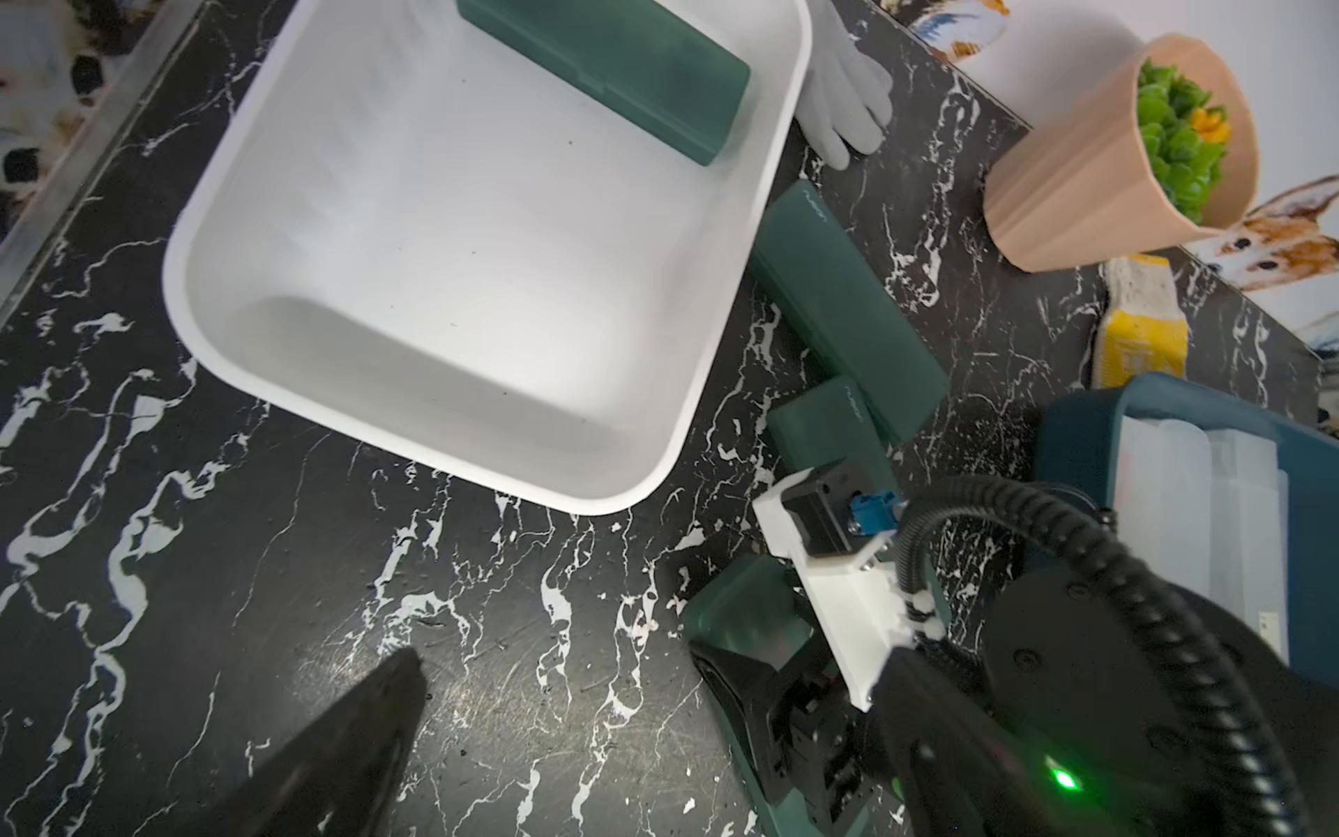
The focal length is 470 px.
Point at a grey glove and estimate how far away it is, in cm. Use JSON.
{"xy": [844, 109], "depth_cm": 37.1}
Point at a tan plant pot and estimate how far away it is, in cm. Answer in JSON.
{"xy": [1076, 201], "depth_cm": 34.5}
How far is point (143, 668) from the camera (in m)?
0.241
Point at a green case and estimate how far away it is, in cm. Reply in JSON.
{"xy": [806, 263], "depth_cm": 34.1}
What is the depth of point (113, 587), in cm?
24.0
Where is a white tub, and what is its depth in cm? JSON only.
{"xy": [453, 266], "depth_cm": 29.4}
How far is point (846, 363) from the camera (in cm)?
34.5
